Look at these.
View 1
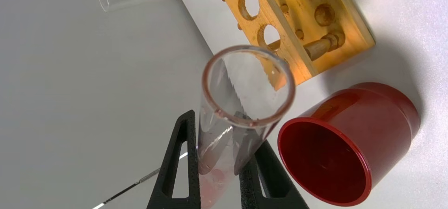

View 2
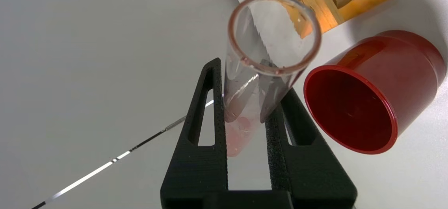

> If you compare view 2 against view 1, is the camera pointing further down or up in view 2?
down
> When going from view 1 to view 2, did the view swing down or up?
down
